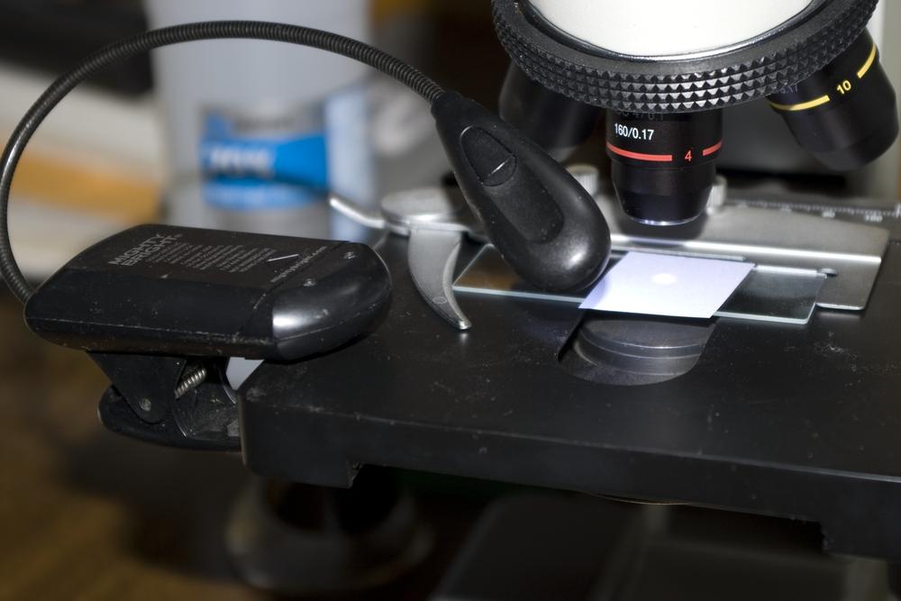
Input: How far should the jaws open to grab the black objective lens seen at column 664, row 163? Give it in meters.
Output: Approximately 0.022 meters.
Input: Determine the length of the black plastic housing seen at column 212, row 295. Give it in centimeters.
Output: Maybe 6.8 centimeters.
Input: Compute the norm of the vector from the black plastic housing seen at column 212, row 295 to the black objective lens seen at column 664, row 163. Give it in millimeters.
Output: They're about 90 millimeters apart.
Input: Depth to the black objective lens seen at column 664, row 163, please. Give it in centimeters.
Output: 34.1 centimeters.
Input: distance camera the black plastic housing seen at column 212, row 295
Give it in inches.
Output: I'd estimate 13.1 inches.
